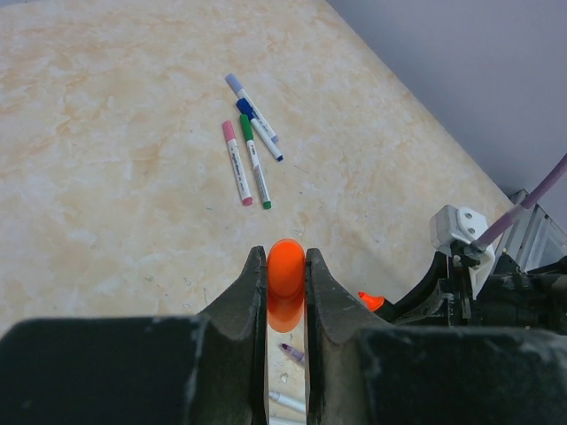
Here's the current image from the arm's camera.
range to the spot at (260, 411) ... 0.08 m.
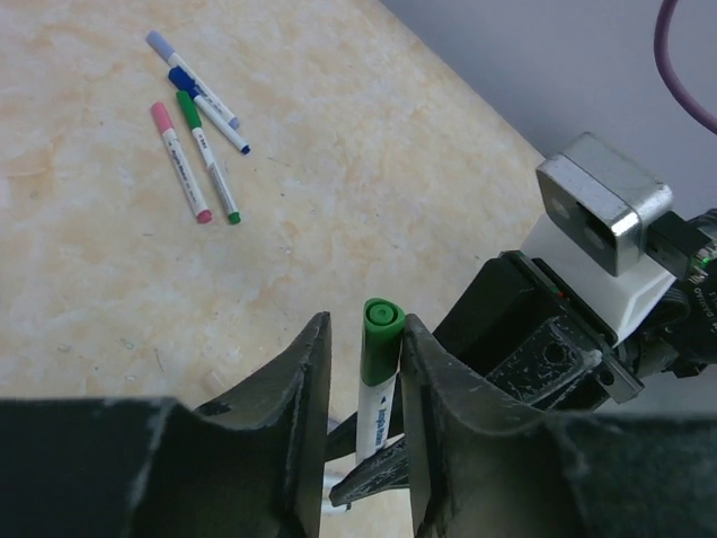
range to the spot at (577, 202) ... 0.15 m.
